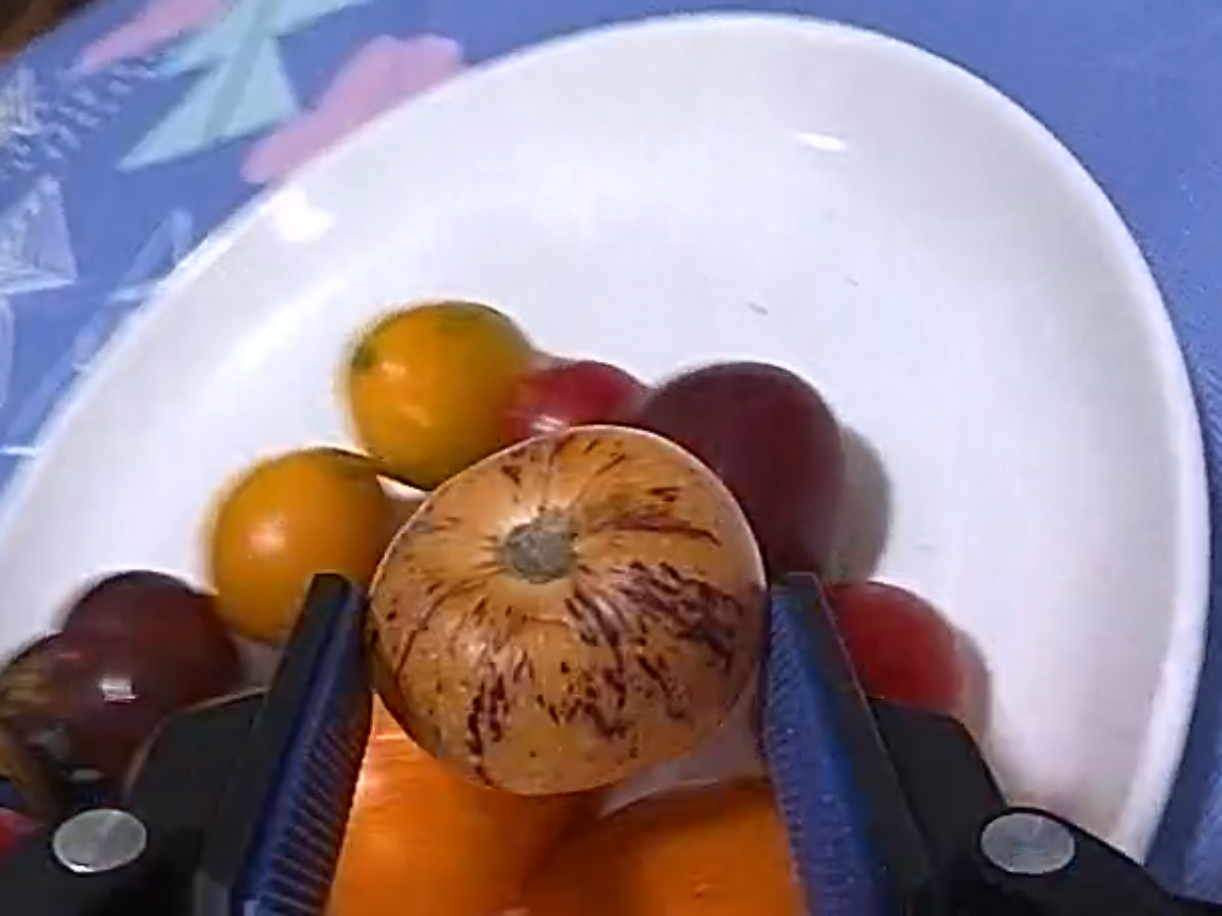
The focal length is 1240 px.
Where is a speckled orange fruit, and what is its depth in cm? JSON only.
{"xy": [564, 606], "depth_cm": 11.0}
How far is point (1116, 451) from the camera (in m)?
0.155
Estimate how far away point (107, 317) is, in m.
0.376
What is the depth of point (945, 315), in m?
0.202
